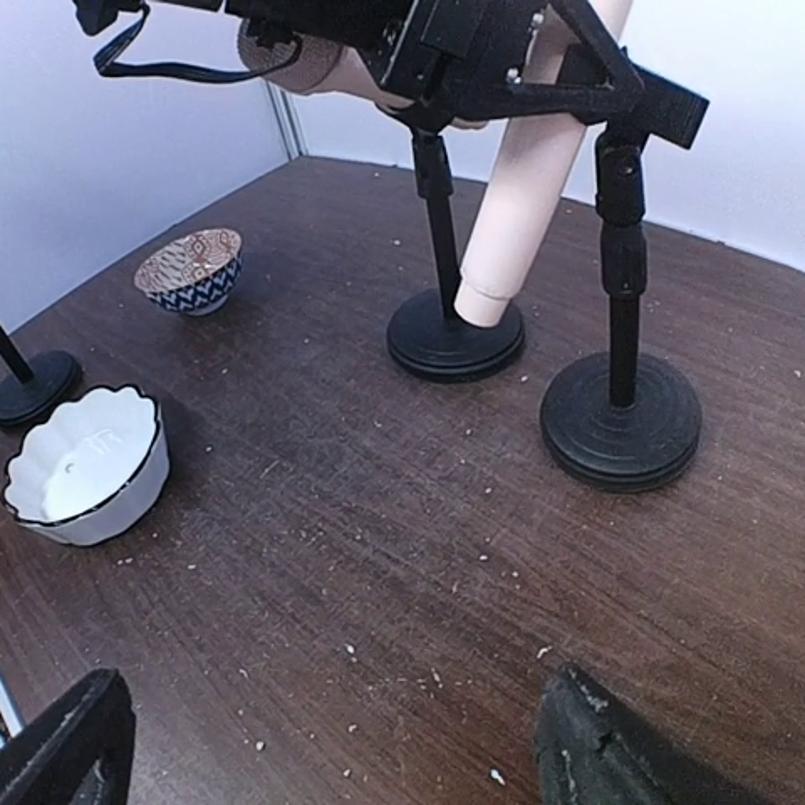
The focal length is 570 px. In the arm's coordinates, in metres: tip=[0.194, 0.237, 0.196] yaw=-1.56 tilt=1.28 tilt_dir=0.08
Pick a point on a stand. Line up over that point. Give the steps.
Stand: pixel (433, 342)
Where the gripper would land: below the image
Offset right in the image ≈ 0.045 m
Offset up in the image ≈ 0.317 m
Image right, in the arm's axes = (cos(yaw), sin(yaw)) = (cos(-1.56), sin(-1.56)) = (0.011, -1.000)
Image up, in the arm's axes = (-sin(yaw), cos(yaw)) = (1.000, 0.011)
Move = offset right · image right + offset up · image up = 0.045 · (0.011, -1.000) + 0.317 · (1.000, 0.011) = (0.317, -0.042) m
Goal = tip + move = (0.194, 0.237) + (0.317, -0.042) = (0.511, 0.195) m
Distance to move = √(0.317² + (-0.042)²) = 0.320 m
Lined up already (within 0.02 m)? 0.320 ≥ 0.02, so no
